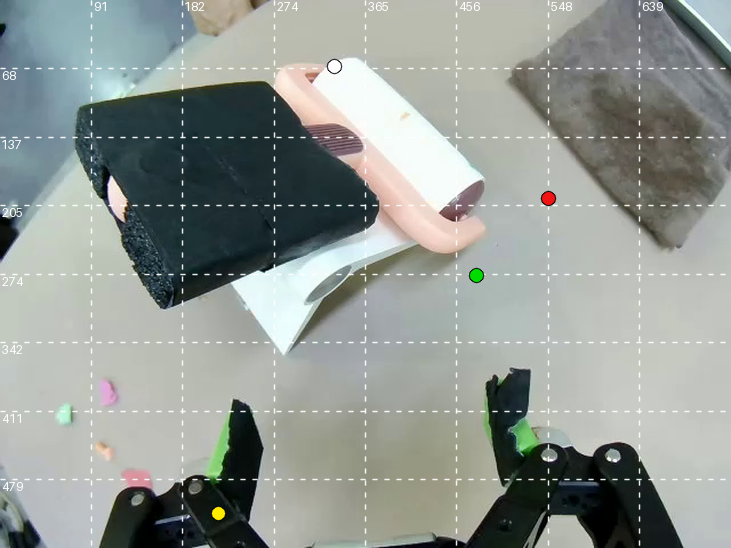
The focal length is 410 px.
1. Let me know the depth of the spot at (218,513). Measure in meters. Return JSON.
{"result_m": 0.08}
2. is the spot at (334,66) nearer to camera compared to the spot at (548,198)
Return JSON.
{"result": true}
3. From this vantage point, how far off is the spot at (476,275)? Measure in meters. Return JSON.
{"result_m": 0.24}
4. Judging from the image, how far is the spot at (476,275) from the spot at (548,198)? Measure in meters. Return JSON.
{"result_m": 0.07}
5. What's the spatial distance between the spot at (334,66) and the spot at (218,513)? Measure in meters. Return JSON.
{"result_m": 0.20}
